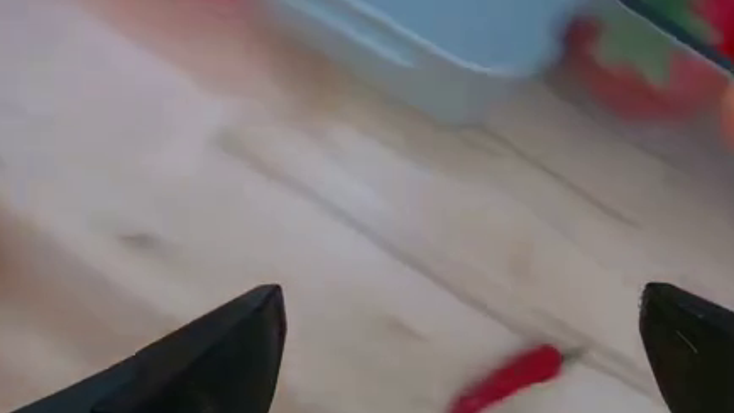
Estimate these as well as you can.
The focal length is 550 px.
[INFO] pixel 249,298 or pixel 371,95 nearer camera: pixel 249,298
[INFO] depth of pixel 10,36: 26.2 cm
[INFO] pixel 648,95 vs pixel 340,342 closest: pixel 648,95
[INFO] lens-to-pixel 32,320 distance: 24.1 cm
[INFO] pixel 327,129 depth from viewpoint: 25.4 cm
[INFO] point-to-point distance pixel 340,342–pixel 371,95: 11.3 cm
